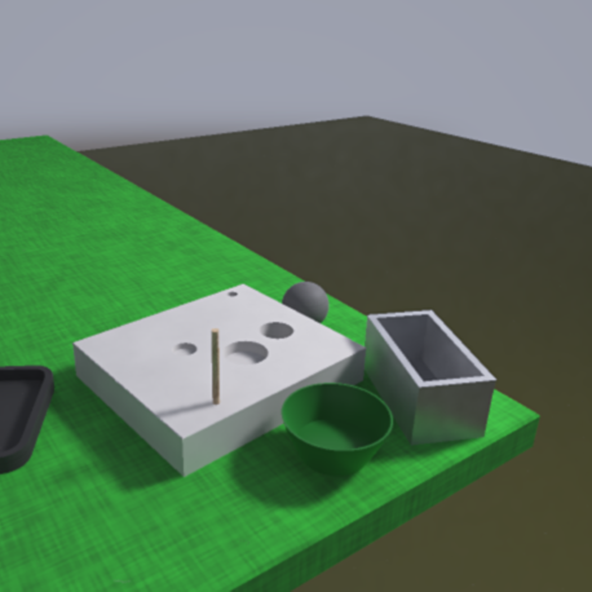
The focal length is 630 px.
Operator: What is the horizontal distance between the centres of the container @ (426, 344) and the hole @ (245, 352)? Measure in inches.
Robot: 4.8 inches.
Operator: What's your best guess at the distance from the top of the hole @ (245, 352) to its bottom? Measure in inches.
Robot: 0.4 inches.
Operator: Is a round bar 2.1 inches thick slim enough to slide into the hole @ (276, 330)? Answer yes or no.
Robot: No.
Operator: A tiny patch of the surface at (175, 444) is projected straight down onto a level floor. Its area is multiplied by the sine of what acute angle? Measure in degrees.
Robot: 0 degrees.
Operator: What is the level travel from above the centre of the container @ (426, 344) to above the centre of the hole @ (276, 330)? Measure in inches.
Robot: 4.3 inches.
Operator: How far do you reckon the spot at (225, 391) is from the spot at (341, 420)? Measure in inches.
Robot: 3.1 inches.
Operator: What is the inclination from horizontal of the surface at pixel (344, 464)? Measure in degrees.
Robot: 66 degrees.
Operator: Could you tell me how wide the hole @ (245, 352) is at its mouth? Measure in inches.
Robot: 1.3 inches.
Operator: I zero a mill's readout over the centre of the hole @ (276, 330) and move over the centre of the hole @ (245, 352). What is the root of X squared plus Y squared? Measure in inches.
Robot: 1.6 inches.
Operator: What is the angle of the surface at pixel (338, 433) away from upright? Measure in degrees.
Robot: 90 degrees.
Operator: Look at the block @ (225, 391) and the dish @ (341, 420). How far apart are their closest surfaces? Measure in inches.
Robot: 0.3 inches.
